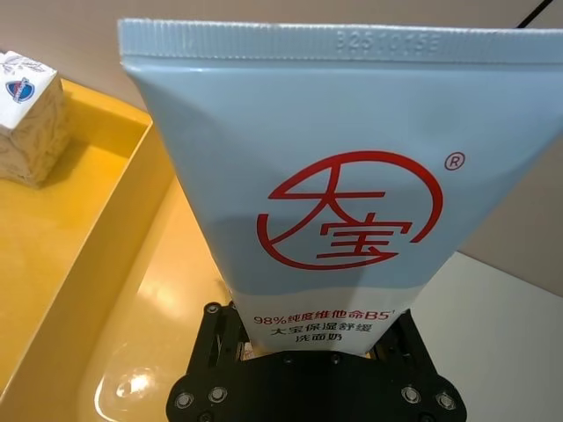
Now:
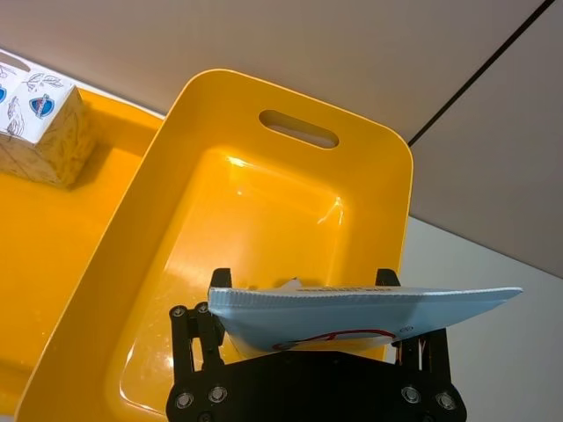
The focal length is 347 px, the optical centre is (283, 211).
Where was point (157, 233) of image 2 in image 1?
[140, 234]
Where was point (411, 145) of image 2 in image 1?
hidden
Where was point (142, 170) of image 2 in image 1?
[135, 162]
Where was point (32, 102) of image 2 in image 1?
[9, 85]
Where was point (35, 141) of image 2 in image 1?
[11, 127]
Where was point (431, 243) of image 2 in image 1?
hidden
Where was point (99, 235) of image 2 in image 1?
[73, 237]
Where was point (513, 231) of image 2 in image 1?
[486, 235]
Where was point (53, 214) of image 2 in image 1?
[19, 214]
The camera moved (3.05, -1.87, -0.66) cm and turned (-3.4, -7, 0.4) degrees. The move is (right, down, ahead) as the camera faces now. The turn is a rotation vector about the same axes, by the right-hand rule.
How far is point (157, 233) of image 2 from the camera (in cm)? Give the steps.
Same point in image 1: (140, 234)
Lens distortion: small
Without the rotation = (140, 234) rotated by (3.4, 7, -0.4) degrees = (188, 214)
Parallax in x = 188 - 157 = 31 px
Pixels from centre = 188 - 283 = -95 px
Depth = (focal length · move right - pixels from centre · move ahead) / parallax = (347 · 3.05 - (-95) · (-0.66)) / 31 = (1058.35 - 62.7) / 31 = 995.65 / 31 = 32.1 cm
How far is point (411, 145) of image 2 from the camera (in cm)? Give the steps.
Same point in image 1: hidden, so can't triangulate
Depth by eye ≈ 30.9 cm
